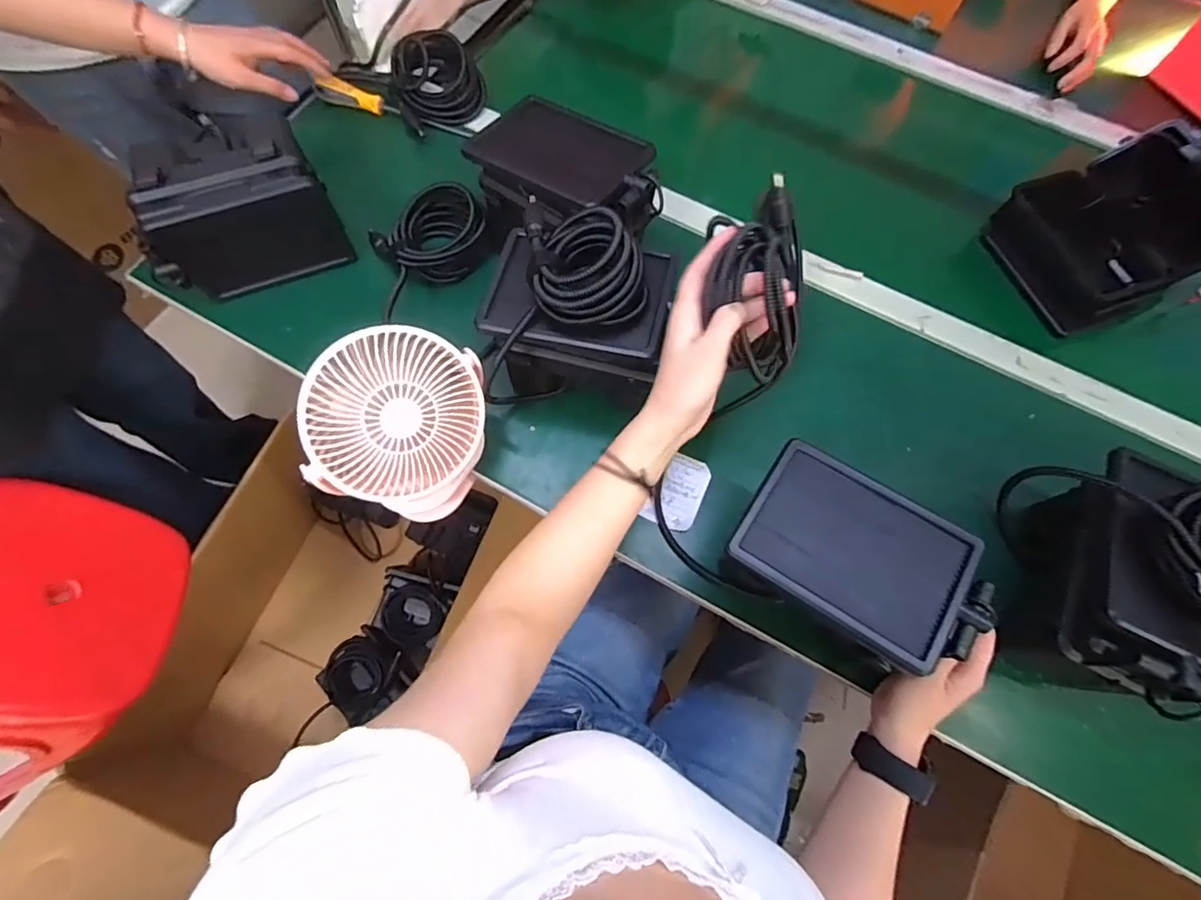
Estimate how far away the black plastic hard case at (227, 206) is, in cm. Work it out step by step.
Endpoints: (137, 236), (320, 180)
True span: about 21.2 cm
Span in the image = sqrt((320 - 137)^2 + (236 - 180)^2) = 191 px
Focal length: about 540 px
Distance = focal length * true span / span in the image = 540 * 21.2 / 191 = 59.9 cm
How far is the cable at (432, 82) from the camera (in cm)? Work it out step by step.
Endpoints: (420, 32), (420, 135)
True span: about 13.8 cm
Span in the image = 135 - 32 = 103 px
Distance = focal length * true span / span in the image = 540 * 13.8 / 103 = 72.3 cm
